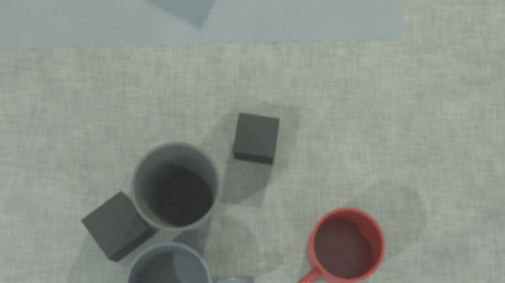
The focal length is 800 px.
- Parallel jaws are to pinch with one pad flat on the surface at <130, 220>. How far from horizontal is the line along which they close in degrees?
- 90 degrees
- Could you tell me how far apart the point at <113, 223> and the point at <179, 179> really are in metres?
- 0.092 m
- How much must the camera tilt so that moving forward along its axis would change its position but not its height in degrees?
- 78 degrees
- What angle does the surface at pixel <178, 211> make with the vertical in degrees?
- 90 degrees
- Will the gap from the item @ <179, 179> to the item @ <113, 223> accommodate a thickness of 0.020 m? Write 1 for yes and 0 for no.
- 0
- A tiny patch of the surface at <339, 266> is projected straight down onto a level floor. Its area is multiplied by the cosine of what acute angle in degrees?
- 0 degrees
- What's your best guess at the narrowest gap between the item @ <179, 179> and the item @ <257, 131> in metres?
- 0.034 m
